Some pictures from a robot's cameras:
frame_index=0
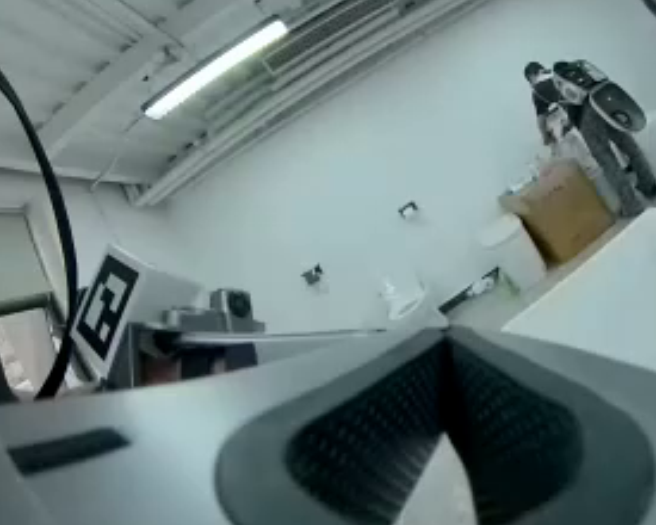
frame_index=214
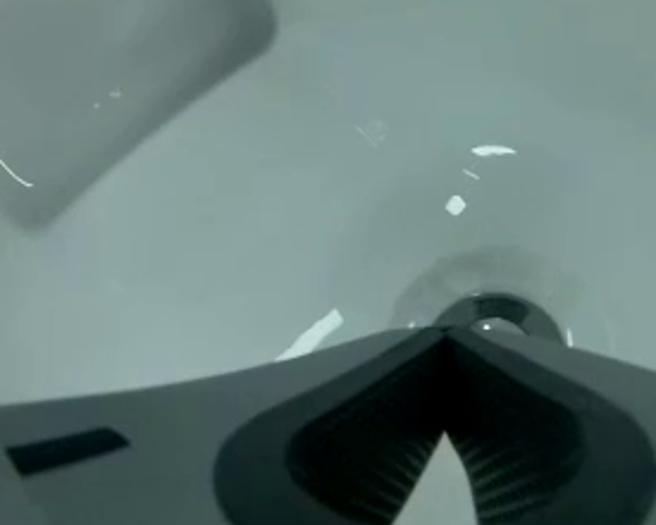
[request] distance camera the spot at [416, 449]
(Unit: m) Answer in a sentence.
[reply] The depth at the spot at [416, 449] is 0.11m.
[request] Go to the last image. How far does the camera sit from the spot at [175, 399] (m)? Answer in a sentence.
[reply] The spot at [175, 399] has a depth from the camera of 0.07m.
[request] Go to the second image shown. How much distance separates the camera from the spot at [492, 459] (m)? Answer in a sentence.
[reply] The spot at [492, 459] appears at a camera distance of 0.09m.
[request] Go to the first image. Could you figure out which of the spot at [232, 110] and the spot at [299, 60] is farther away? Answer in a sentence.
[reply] Comparing the spot at [232, 110] with the spot at [299, 60], the object at greater depth is the spot at [232, 110].
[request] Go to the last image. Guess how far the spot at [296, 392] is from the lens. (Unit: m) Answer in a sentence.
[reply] The spot at [296, 392] appears at a camera distance of 0.08m.
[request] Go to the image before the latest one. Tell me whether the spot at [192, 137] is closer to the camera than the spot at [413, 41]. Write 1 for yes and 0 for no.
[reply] 0
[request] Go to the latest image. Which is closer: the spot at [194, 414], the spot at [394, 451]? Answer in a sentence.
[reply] The nearer to the camera, of the spot at [194, 414] and the spot at [394, 451], is the spot at [194, 414].
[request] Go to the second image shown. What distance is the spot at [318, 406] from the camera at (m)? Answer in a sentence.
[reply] The z-distance from the camera to the spot at [318, 406] is 0.07m.
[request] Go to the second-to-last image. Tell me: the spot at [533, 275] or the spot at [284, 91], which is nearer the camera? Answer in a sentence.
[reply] Looking at the spot at [533, 275] and the spot at [284, 91], the camera sits closer to the spot at [533, 275].
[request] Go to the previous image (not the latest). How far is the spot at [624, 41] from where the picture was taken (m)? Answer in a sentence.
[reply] Measured from the camera, the spot at [624, 41] is 2.25m away.
